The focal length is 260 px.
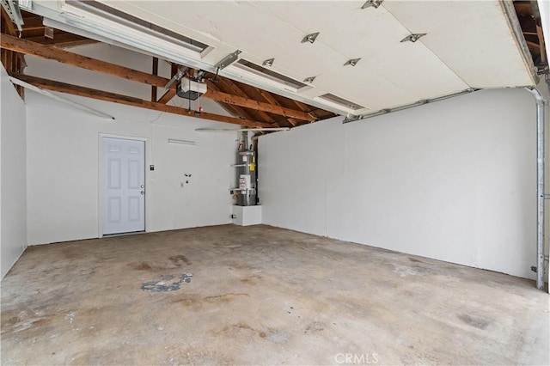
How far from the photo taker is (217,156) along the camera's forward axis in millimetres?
7098

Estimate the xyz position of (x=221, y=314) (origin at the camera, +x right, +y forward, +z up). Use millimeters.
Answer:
(-459, 2203, -1126)

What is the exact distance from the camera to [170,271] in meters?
3.32

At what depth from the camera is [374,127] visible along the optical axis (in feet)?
15.4

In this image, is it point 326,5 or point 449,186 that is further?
point 449,186

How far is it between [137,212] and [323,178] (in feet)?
13.9

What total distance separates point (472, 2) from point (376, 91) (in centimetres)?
174

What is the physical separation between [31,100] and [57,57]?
6.62ft

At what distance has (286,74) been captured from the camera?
279 cm

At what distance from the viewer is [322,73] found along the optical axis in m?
2.76

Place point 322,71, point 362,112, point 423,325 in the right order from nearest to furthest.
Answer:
point 423,325 → point 322,71 → point 362,112

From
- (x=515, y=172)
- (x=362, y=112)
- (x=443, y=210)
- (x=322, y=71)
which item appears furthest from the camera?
(x=362, y=112)

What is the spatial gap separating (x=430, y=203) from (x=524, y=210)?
1.05m

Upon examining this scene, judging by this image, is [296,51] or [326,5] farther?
[296,51]

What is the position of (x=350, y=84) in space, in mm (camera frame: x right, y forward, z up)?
(901, 3090, 1178)

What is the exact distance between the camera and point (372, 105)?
4.00 meters

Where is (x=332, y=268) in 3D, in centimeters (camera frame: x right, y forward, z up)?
(77, 348, -115)

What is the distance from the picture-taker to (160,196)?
6113 millimetres

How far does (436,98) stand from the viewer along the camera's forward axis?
11.7 ft

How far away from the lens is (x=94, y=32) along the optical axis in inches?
79.0

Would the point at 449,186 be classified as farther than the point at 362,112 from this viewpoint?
No

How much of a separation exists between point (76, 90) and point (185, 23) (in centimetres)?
383

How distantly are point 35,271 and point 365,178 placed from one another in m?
5.13
